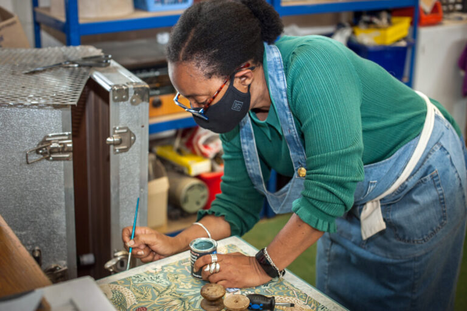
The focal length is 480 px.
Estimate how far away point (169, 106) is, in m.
2.33
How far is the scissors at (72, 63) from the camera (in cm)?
136.0
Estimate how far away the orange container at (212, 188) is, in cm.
263.1
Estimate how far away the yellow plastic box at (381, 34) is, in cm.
293.9
